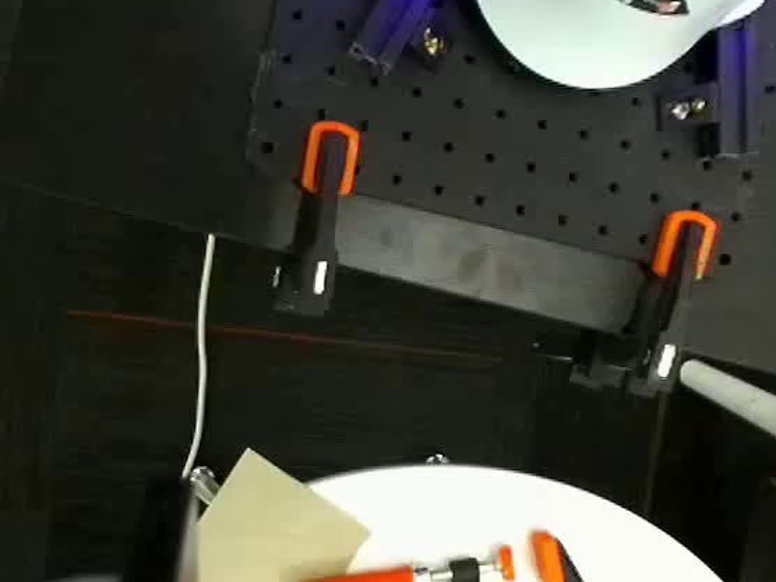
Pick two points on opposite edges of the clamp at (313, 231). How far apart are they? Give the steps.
True size ≈ 11.0 cm
Edges: (298, 312), (334, 122)
Size in the image = √((334 - 298)² + (312 - 122)²) = 193 px
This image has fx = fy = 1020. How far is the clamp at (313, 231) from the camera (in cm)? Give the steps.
Depth = focal length · true size / size in the image = 1020 · 11.0 / 193 = 58.1 cm
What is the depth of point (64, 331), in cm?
140.7
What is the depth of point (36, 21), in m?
0.60
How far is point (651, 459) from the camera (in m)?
1.50
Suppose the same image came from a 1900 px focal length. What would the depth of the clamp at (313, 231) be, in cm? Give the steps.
Depth = focal length · true size / size in the image = 1900 · 11.0 / 193 = 108.3 cm
